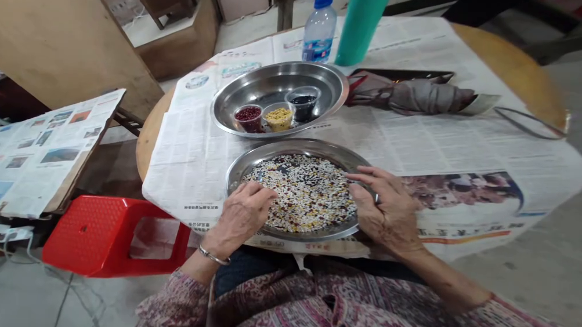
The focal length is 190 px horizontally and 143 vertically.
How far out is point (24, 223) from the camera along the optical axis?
1.432ft

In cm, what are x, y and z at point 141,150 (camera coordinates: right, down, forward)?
(-44.2, -5.9, 45.9)

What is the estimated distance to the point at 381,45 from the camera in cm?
59.2

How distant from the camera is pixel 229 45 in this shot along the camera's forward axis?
1.956 m

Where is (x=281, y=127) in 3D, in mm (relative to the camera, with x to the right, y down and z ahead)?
(-22, -102, 438)

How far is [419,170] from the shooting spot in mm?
426

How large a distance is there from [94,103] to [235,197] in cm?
116.2

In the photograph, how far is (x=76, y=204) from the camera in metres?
0.423

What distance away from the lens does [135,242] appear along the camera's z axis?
75.6 cm

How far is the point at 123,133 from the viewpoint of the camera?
132.5 centimetres

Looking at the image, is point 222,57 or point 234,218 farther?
point 222,57

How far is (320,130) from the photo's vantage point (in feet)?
1.534

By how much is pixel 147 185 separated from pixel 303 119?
43.8 centimetres

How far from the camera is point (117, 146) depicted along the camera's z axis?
44.97 inches

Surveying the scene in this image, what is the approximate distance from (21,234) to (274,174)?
3.909ft

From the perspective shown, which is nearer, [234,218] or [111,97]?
[234,218]

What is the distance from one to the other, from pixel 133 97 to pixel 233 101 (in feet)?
4.224

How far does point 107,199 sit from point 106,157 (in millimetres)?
1081

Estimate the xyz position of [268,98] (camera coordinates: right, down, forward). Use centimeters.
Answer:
(-5.9, -22.7, 52.2)

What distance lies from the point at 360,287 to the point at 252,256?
170mm

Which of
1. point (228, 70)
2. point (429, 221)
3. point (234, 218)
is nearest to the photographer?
point (234, 218)

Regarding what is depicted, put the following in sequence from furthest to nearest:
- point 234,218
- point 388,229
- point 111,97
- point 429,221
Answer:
point 111,97
point 429,221
point 388,229
point 234,218

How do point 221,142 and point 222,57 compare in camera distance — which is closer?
point 221,142
